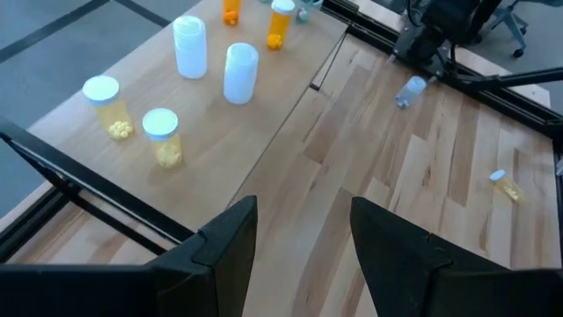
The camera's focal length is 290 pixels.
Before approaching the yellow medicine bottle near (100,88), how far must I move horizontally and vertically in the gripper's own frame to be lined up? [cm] left 15.9 cm, up 3.2 cm
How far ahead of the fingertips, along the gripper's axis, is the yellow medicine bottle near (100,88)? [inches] about 5.4 in
